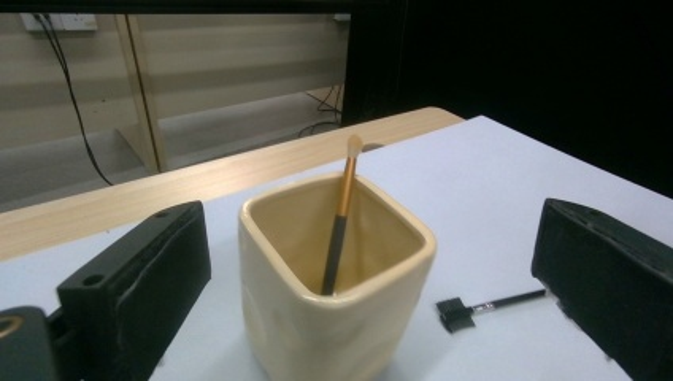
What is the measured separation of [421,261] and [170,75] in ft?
4.531

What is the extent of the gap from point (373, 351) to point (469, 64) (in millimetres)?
1233

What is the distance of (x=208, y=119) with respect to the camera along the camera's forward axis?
1.721 metres

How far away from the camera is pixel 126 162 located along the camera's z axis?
143.2 centimetres

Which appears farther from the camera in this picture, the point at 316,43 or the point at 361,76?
the point at 316,43

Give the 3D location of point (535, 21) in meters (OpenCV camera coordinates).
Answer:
(0.584, -0.498, 1.005)

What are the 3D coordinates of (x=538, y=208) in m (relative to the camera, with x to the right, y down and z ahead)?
(0.239, 0.022, 0.406)

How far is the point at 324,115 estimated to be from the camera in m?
2.078

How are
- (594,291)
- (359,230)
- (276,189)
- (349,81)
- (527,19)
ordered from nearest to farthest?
(594,291) < (276,189) < (359,230) < (527,19) < (349,81)

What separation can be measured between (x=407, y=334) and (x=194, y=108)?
1.392 m

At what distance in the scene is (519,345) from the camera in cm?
25.5

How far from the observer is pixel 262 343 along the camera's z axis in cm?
19.3

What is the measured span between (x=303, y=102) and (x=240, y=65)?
656mm

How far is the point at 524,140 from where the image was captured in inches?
22.11

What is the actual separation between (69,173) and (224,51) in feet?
2.475

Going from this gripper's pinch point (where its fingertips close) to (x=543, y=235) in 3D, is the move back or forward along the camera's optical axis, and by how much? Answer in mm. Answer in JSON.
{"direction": "back", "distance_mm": 29}

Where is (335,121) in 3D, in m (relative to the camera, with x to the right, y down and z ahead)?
(-0.009, -0.416, 2.074)

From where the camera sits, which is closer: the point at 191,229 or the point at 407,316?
the point at 191,229

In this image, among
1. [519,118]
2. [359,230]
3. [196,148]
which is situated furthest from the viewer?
[196,148]

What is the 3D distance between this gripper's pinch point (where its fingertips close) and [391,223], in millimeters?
86

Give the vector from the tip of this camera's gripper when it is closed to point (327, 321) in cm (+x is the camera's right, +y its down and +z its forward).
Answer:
(-1.3, 4.6, 2.6)

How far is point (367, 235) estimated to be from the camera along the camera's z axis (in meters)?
0.218

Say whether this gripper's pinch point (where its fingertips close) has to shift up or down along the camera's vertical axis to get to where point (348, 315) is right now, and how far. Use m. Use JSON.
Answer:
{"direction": "down", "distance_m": 0.044}

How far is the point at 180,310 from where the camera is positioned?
0.245ft

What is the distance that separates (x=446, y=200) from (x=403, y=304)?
24.4cm

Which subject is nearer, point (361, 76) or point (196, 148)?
point (361, 76)

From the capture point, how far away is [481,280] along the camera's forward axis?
304 mm
